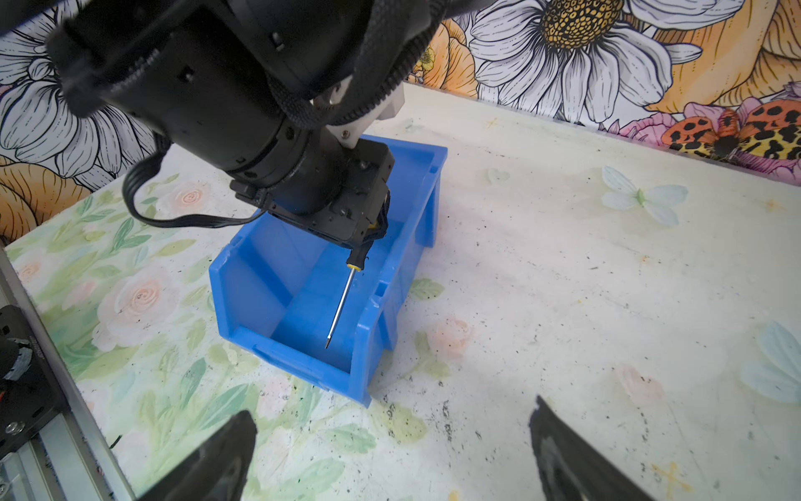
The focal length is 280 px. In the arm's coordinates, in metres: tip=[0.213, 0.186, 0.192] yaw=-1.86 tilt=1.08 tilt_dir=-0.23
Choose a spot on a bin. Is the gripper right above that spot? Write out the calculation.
Bin: at (247, 294)
Where the gripper would land: (411, 453)
Gap right in the image ≈ -0.149 m
Gap up in the image ≈ 0.119 m
Image right, in the arm's axes = (cos(yaw), sin(yaw)) = (cos(-1.86), sin(-1.86)) = (-0.285, -0.958)
Image up, in the arm's axes = (-sin(yaw), cos(yaw)) = (0.958, -0.285)
Move = gap right × image right + gap up × image up = -0.149 × (-0.285, -0.958) + 0.119 × (0.958, -0.285) = (0.156, 0.109) m
Target = tip + move = (0.213, 0.186) + (0.156, 0.109) = (0.369, 0.295) m
Length of the move = √(0.156² + 0.109²) = 0.190 m
Lined up (within 0.02 m)? 0.190 ≥ 0.02, so no
